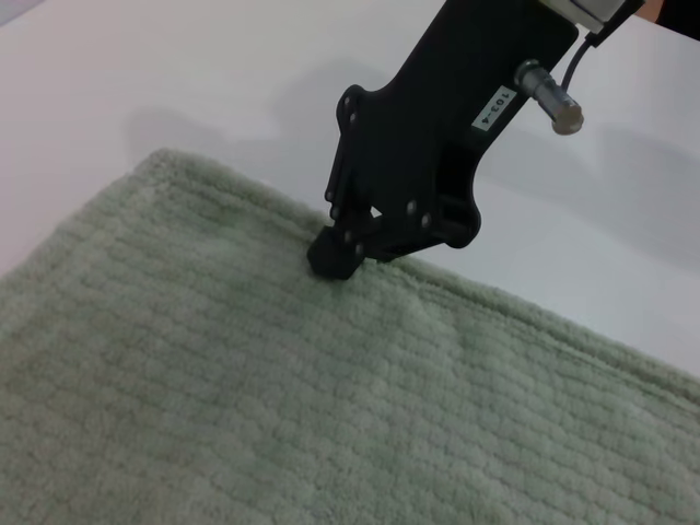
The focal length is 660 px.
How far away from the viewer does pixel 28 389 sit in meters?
0.241

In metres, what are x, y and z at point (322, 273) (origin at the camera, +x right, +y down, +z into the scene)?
(-0.009, 0.004, 0.299)

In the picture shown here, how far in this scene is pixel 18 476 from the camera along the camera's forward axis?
221mm

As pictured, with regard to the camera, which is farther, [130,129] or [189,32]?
[189,32]

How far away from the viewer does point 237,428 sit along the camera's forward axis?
0.812ft

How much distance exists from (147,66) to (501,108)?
24.3 centimetres

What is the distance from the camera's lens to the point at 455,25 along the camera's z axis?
20.6cm

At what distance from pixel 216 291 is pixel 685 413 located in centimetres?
21.2

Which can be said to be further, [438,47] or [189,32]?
[189,32]

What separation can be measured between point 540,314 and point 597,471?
75mm

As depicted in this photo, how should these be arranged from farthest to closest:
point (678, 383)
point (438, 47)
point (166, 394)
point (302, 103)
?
point (302, 103), point (678, 383), point (166, 394), point (438, 47)

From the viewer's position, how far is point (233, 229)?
0.313 meters

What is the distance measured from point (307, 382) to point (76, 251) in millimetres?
114

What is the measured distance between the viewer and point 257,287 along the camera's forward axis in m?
0.292

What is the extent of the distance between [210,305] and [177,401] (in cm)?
4.6

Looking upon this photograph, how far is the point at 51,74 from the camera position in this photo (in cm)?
36.1

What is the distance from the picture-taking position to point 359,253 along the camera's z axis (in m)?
0.275

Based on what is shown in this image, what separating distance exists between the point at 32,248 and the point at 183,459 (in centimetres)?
11.7

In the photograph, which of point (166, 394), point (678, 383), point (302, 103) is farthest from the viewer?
point (302, 103)

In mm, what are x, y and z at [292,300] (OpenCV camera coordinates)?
(-22, 15, 292)

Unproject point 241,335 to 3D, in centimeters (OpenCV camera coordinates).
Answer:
(-4.2, 2.9, 27.5)

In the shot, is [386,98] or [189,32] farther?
[189,32]

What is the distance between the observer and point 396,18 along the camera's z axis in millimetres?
481
